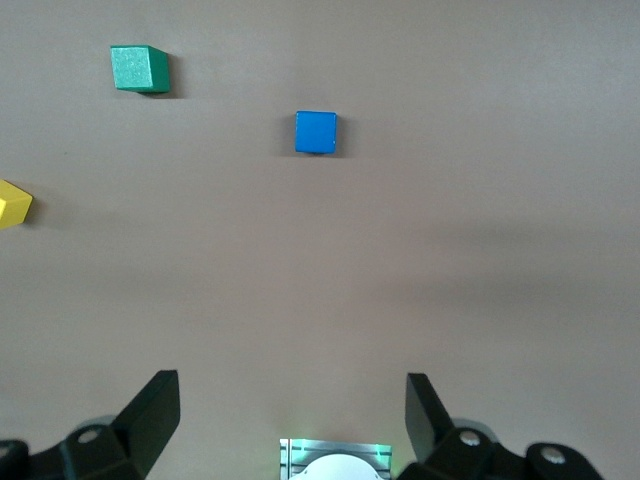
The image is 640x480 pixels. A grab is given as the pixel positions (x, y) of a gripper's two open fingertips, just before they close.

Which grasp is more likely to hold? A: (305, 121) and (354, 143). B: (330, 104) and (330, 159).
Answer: B

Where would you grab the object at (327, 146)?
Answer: [[289, 130], [344, 133]]

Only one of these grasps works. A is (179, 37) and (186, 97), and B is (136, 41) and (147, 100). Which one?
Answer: B

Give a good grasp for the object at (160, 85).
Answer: [[140, 36], [150, 104]]

